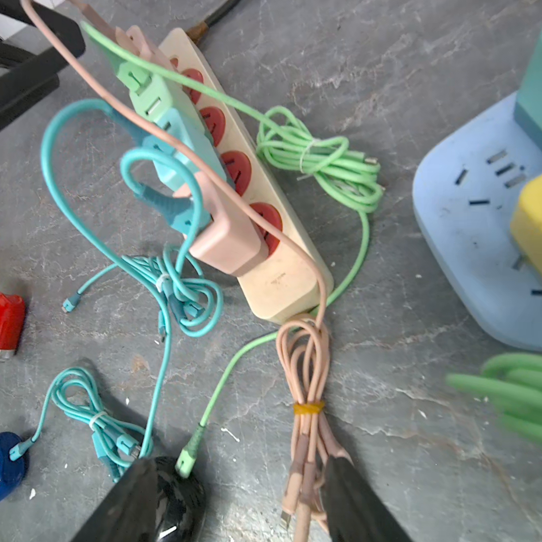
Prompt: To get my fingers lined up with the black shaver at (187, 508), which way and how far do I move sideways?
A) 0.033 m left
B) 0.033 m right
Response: A

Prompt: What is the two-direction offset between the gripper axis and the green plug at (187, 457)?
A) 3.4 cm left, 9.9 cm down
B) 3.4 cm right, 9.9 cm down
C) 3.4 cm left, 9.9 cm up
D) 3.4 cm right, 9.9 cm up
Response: A

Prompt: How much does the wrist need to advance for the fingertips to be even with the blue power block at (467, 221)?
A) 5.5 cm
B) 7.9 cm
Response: B

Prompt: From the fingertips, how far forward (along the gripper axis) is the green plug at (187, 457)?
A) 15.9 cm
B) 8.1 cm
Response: B

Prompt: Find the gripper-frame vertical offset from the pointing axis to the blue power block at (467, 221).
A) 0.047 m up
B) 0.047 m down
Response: A

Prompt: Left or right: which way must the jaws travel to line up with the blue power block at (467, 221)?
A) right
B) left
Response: A

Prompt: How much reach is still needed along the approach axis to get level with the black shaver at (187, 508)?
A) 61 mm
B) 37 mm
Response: A

